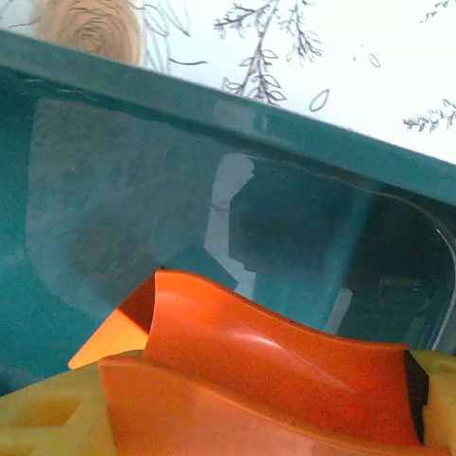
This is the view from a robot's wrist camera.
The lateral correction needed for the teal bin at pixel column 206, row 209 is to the left.
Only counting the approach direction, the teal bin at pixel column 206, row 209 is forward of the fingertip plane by 5.4 cm.
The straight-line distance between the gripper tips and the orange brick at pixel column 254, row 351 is 2.6 cm.
